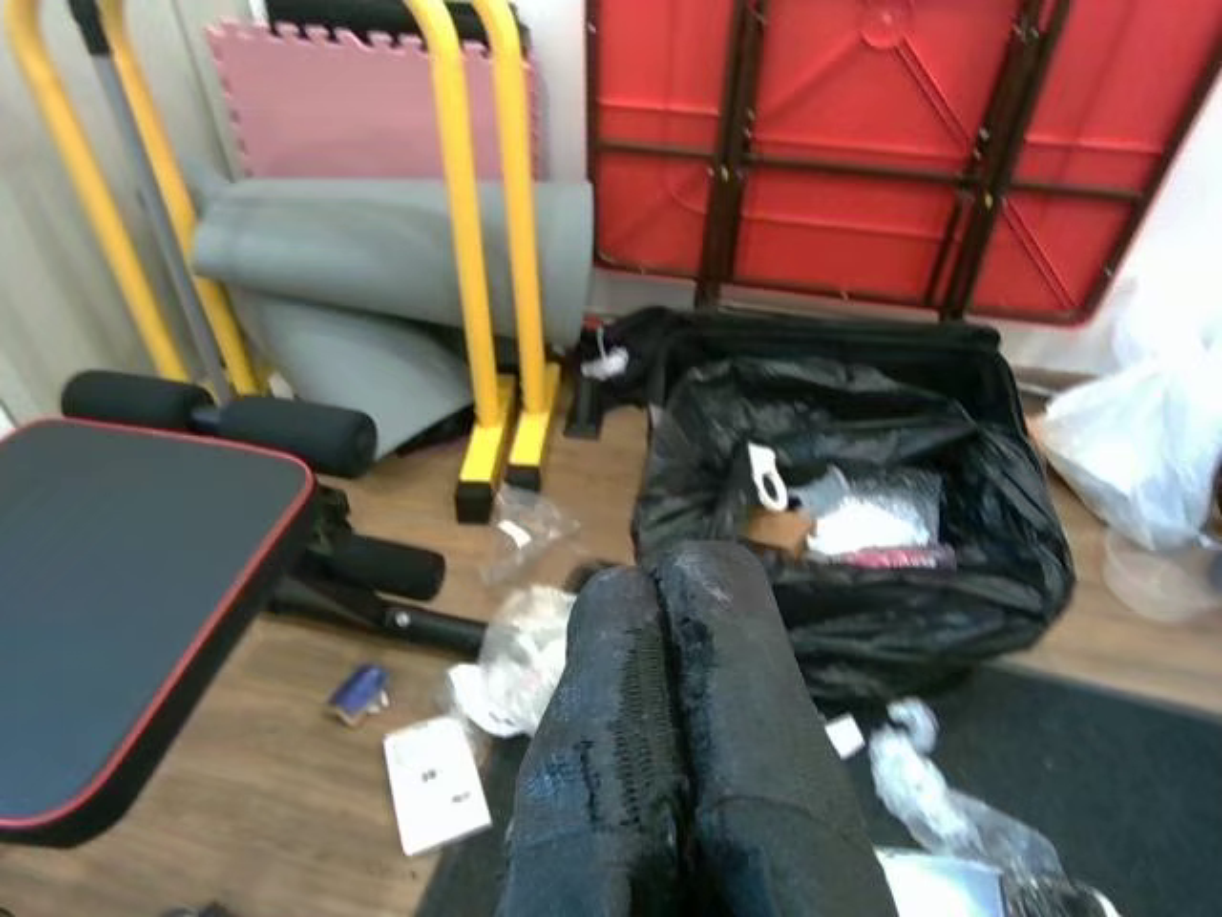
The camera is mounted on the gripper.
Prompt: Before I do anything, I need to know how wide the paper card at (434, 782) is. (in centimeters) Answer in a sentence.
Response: A gripper closing on the paper card at (434, 782) needs an opening of about 10 centimeters.

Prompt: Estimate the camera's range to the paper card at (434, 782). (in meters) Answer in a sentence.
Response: The paper card at (434, 782) is at a depth of 0.88 meters.

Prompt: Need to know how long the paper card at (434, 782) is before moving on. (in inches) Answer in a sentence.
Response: In real life, the paper card at (434, 782) is about 6 inches long.

